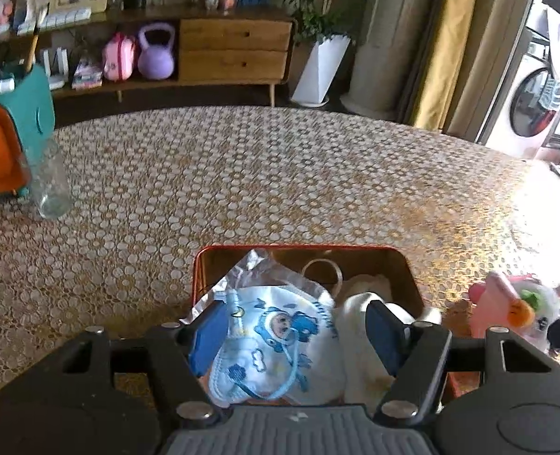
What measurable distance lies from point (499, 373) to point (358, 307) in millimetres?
182

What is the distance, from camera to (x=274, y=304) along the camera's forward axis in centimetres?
24.4

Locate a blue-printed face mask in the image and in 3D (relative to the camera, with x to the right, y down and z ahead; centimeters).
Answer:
[273, 333], at (-0.5, 7.1, 22.8)

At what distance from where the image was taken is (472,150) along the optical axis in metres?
0.62

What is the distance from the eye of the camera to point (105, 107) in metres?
1.46

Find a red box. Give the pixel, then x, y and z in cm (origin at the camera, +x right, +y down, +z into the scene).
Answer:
(301, 250), at (1.8, 1.9, 28.8)

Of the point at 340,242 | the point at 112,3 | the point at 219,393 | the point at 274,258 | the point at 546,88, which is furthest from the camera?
the point at 546,88

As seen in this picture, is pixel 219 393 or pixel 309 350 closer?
pixel 219 393

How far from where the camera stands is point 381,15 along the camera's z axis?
4.549ft

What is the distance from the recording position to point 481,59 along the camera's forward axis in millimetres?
1291

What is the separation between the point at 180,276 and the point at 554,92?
221.0 centimetres

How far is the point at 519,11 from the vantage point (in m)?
1.05

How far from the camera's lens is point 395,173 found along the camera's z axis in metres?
0.50

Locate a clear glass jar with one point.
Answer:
(50, 184)

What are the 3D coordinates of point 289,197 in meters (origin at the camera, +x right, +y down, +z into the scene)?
(0.011, -0.036, 0.427)

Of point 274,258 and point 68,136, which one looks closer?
point 274,258

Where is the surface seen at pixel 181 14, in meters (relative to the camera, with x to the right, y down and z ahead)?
(-0.433, -0.909, 1.254)

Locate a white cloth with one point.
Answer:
(362, 347)

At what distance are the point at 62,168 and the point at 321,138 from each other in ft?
1.26

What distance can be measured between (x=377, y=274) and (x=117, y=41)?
4.910 feet

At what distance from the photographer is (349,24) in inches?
60.31
